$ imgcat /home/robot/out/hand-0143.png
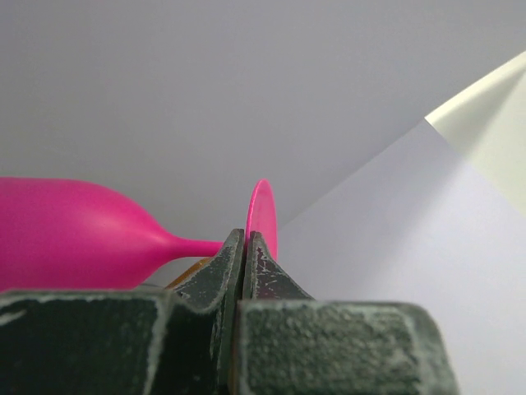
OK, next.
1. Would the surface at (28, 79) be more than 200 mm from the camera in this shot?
Yes.
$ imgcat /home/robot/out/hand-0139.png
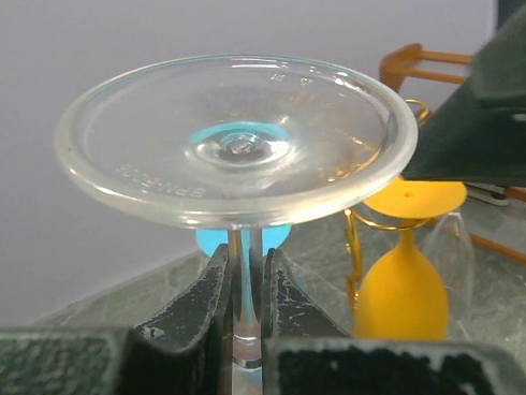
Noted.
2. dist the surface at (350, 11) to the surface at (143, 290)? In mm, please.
636 mm.
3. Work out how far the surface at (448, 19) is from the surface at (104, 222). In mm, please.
795 mm.
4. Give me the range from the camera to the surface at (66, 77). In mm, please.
619 mm.
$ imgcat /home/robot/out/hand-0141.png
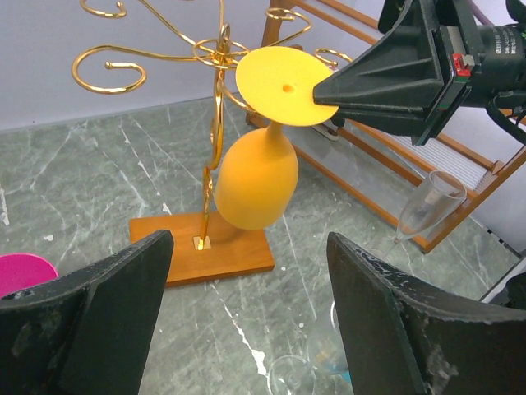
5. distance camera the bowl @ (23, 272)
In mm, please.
294 mm.
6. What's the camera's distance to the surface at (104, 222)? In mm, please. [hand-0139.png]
747 mm.
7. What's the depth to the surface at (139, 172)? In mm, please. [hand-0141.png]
603 mm.
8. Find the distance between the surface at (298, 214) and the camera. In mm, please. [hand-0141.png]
619 mm.
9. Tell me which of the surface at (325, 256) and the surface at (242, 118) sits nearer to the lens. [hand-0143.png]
The surface at (242, 118).
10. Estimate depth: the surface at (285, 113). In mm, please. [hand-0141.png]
208 mm.
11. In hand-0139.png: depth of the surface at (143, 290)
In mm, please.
772 mm.
